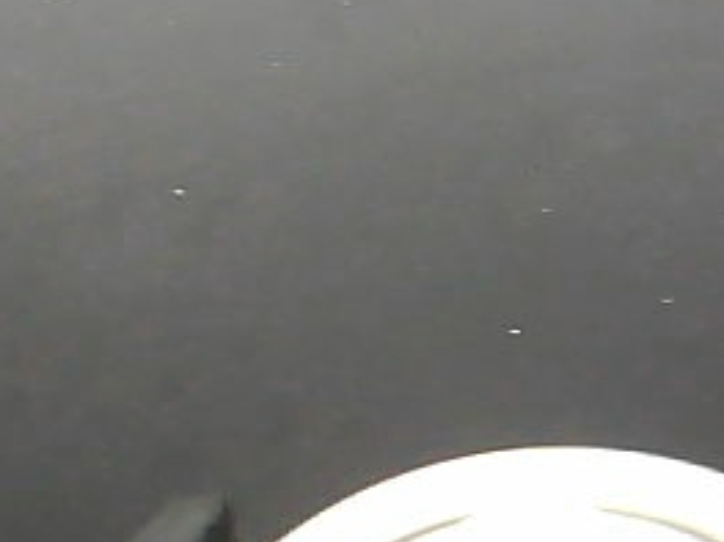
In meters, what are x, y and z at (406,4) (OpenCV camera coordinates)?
(0.015, -0.094, 0.477)

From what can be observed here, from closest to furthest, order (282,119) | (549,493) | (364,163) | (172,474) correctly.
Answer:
(549,493)
(172,474)
(364,163)
(282,119)

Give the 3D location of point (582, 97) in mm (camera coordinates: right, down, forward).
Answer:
(66, -52, 403)

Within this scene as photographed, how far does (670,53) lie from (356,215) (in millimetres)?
124

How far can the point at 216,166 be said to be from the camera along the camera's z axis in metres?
0.399

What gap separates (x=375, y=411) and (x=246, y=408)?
29 millimetres

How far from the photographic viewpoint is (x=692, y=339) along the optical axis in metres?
0.303

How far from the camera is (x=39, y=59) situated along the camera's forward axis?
18.75 inches

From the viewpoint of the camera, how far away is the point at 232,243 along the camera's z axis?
36.2cm

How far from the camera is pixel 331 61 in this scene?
44.5 centimetres

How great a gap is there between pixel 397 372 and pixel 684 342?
65 millimetres

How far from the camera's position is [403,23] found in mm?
464

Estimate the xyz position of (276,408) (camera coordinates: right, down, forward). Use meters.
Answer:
(-0.019, 0.031, 0.304)

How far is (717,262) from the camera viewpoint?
326mm

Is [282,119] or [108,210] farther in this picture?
[282,119]

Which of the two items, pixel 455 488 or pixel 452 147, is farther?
pixel 452 147

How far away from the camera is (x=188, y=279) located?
1.151 ft

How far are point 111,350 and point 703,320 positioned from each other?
0.458 ft

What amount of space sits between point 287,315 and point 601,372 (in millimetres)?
80

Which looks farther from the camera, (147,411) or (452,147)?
(452,147)

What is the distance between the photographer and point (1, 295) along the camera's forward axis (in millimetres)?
357

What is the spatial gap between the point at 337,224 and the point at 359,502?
21.1 centimetres

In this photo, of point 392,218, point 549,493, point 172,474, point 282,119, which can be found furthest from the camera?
point 282,119
